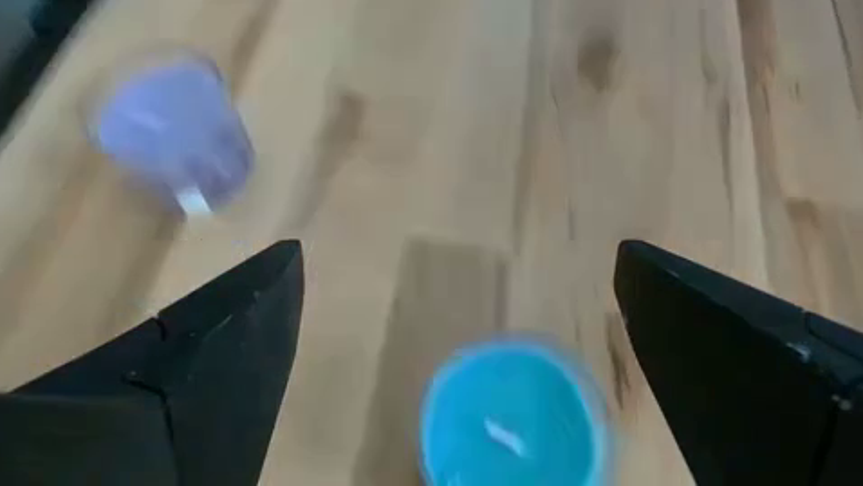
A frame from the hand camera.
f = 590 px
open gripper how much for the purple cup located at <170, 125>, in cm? 5.8
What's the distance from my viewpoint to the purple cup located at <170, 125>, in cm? 21.3
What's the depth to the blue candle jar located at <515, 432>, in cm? 15.5
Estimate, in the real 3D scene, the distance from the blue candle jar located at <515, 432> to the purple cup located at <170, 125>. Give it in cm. 15.6
